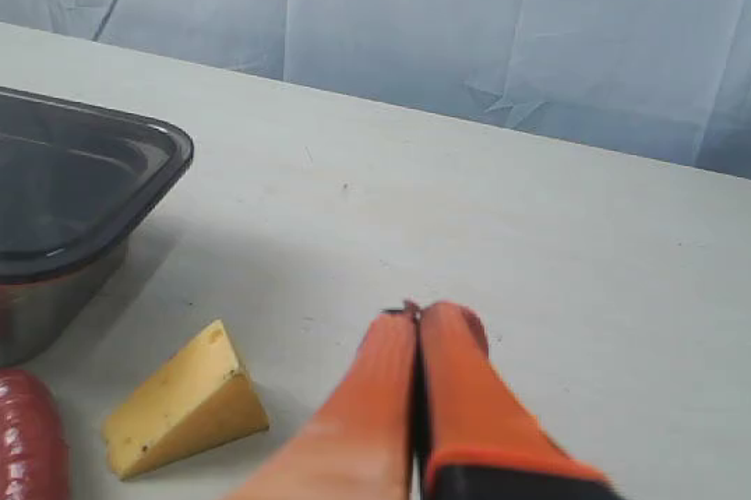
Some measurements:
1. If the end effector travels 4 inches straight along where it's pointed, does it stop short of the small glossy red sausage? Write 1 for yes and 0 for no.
1
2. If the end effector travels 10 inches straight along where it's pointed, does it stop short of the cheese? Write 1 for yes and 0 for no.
0
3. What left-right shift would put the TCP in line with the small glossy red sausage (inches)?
left by 6.7 inches
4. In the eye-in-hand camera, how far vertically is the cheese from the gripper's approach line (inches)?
down by 5.0 inches
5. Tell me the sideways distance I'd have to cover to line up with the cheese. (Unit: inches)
left by 3.7 inches
